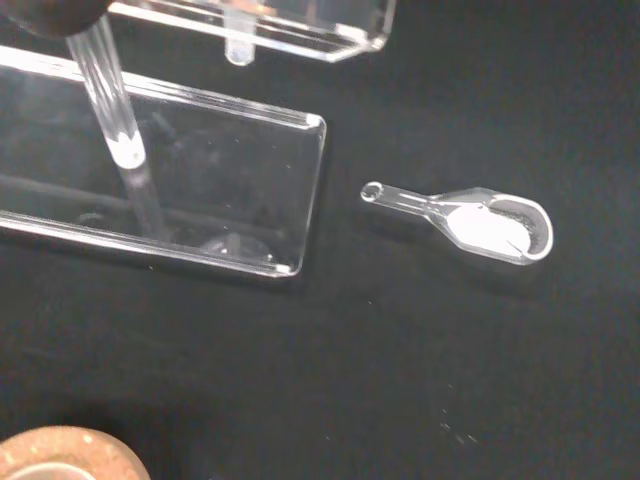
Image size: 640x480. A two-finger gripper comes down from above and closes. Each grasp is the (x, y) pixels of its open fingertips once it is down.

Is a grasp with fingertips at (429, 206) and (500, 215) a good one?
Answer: No

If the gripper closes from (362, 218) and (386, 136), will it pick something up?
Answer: No

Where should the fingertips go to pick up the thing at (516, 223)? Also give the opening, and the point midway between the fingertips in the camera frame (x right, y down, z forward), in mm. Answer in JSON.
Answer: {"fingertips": [[456, 255], [483, 172]], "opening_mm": 54, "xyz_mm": [82, -16, 342]}

